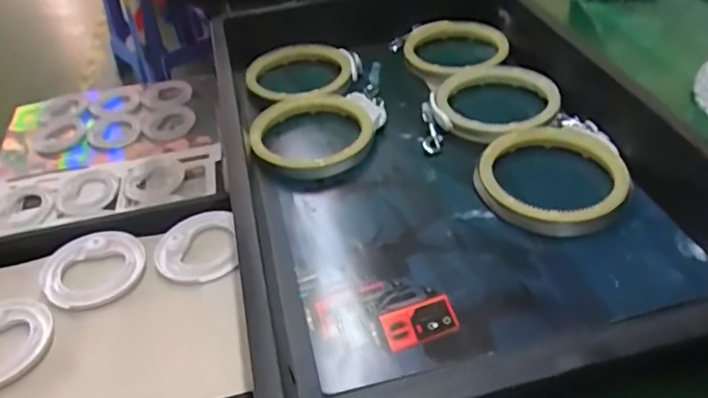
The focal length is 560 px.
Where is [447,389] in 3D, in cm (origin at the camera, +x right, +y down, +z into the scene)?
(5.0, 10.1, 29.8)

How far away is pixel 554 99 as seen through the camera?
0.559 meters

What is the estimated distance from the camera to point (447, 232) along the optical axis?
0.468m

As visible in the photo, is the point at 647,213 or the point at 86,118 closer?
the point at 647,213

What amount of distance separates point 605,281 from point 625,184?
0.326 feet

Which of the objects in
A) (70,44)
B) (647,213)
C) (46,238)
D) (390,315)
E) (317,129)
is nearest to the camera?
(390,315)

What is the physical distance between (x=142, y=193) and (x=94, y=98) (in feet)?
1.382

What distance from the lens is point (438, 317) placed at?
40.9 cm

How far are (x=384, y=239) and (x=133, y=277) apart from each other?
43.7 centimetres

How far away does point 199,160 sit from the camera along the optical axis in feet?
4.168

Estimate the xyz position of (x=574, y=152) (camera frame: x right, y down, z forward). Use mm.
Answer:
(210, -45, 532)

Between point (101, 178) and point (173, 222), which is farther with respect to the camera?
point (101, 178)

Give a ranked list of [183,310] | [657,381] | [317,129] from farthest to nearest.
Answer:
[183,310] > [317,129] > [657,381]

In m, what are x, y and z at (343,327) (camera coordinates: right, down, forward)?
(-0.007, 0.093, 0.408)

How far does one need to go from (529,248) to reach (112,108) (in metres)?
1.293

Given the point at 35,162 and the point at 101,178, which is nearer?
the point at 101,178

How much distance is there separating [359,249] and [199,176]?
33.81 inches

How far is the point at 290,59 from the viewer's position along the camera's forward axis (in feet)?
2.278

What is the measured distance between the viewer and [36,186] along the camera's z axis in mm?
1204

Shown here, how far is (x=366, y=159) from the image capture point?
1.791 feet

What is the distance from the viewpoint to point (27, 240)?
798mm

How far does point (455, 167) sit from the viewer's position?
53.3 centimetres

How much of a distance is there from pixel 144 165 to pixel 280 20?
0.685m
